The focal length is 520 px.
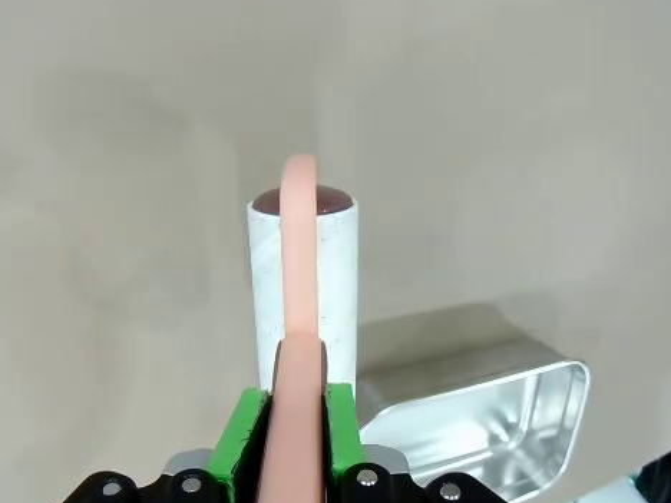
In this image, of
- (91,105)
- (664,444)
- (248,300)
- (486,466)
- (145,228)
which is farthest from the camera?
(664,444)

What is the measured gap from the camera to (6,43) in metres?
0.216

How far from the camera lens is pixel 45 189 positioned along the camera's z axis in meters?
0.246

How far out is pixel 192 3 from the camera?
24.3cm

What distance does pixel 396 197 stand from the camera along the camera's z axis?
1.025 ft

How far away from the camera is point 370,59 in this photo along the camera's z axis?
0.924ft

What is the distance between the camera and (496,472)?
1.276 ft

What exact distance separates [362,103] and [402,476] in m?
0.223

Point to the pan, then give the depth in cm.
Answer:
(486, 407), 39.1 cm

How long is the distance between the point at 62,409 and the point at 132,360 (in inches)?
2.35

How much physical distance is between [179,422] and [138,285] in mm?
98

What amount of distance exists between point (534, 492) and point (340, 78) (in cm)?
33.6

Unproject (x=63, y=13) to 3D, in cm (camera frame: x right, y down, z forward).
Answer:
(-13.6, -12.5, 22.2)

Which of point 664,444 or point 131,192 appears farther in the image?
point 664,444

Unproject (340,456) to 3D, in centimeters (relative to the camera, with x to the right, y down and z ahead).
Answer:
(0.2, 4.6, 11.2)

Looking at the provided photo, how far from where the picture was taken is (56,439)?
289mm

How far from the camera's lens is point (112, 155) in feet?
0.830

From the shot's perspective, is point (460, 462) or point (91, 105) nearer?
point (91, 105)
